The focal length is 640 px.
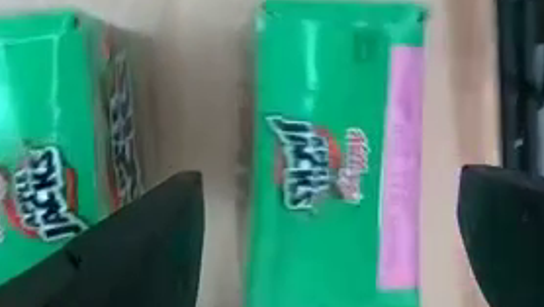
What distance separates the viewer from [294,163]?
0.150m

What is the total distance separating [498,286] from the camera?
0.095 m

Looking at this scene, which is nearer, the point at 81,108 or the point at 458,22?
the point at 81,108

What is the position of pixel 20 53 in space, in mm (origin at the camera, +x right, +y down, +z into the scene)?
(-52, -21, 130)

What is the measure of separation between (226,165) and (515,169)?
15.2 cm

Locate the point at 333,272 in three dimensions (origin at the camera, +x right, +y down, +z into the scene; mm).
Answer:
(15, 28, 154)

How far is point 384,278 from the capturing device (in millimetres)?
154

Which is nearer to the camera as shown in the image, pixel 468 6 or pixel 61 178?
pixel 61 178

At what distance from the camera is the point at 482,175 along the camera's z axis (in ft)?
0.318

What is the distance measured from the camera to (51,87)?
0.434ft

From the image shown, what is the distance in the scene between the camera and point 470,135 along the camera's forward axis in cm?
31.7

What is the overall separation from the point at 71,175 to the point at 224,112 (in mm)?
132

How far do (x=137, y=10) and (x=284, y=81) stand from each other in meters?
0.127

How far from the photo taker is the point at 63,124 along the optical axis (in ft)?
0.439

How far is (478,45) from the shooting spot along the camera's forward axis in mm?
312

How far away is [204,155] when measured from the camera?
26.6 centimetres

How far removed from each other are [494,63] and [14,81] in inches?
9.78

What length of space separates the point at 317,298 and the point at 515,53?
211 mm

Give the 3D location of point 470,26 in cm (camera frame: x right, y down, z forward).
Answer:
(9.9, -6.3, 31.0)

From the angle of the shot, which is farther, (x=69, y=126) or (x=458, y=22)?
(x=458, y=22)
